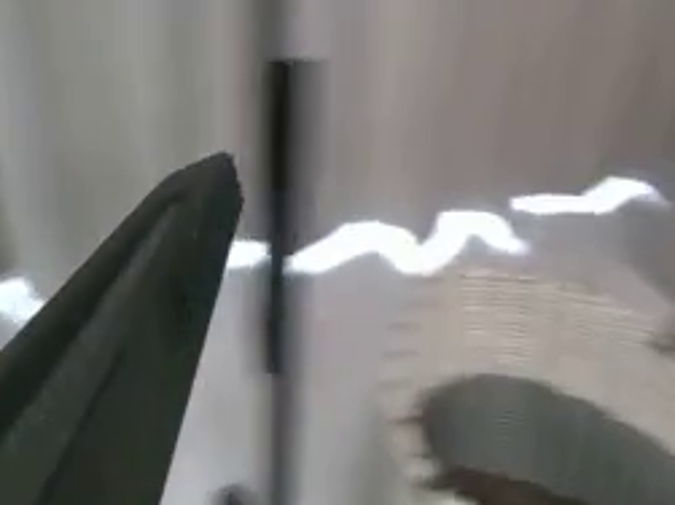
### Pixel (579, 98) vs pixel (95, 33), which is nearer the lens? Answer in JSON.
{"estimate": "pixel (95, 33)"}

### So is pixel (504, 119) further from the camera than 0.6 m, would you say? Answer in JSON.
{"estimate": true}

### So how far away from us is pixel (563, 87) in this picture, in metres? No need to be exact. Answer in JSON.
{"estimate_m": 1.5}

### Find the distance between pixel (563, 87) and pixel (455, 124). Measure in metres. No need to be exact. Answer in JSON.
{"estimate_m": 0.2}

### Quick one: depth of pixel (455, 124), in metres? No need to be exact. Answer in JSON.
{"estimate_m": 1.4}

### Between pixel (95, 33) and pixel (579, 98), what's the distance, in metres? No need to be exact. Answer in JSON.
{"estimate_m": 0.8}

